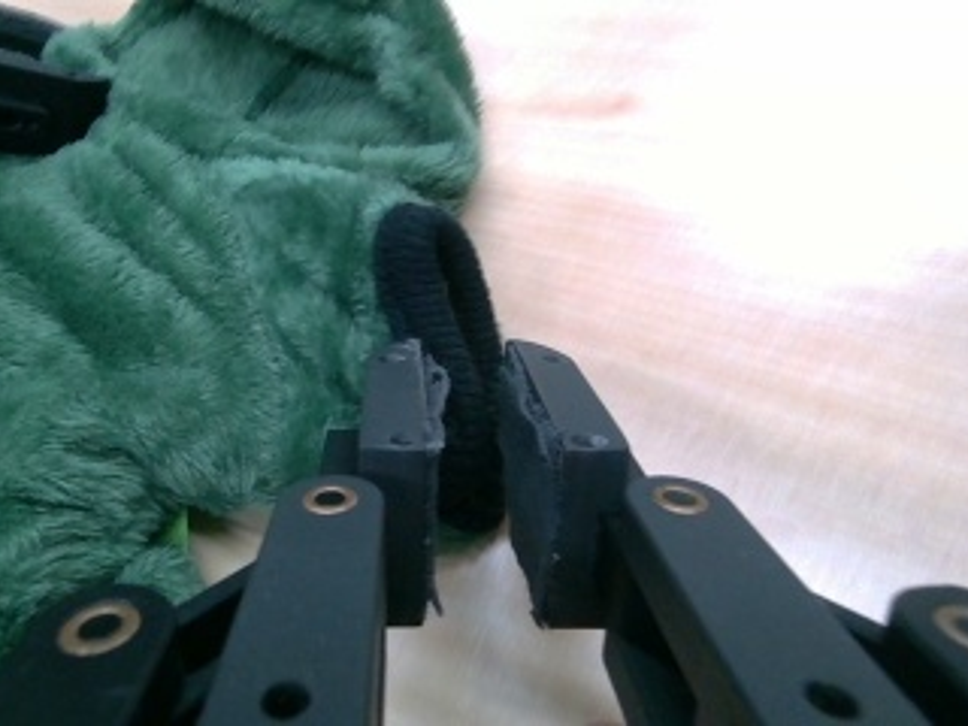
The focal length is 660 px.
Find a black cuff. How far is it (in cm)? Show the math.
Pixel: (449, 325)
Edges: (406, 203), (498, 526)
Apparent span = √((498 - 406)² + (526 - 203)²) = 336 px
Physical span ≈ 5.5 cm
Depth = focal length × physical span / apparent span = 660 × 5.5 / 336 = 10.8 cm
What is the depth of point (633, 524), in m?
0.068
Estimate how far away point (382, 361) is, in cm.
9.3
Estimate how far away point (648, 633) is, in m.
0.067
